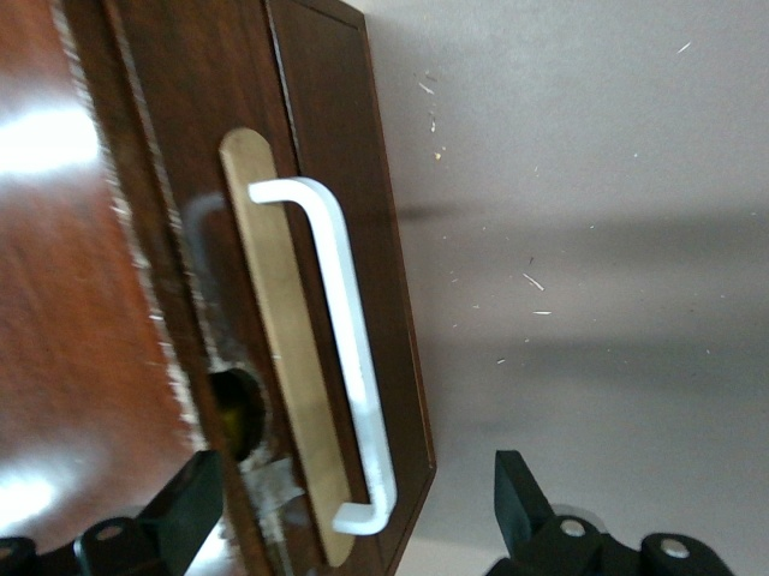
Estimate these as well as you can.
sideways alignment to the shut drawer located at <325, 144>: left: 22 millimetres
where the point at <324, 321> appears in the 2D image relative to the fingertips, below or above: above
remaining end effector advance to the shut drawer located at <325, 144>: 85 millimetres
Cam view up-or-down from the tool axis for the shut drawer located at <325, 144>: up
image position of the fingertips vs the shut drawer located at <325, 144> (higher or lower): lower
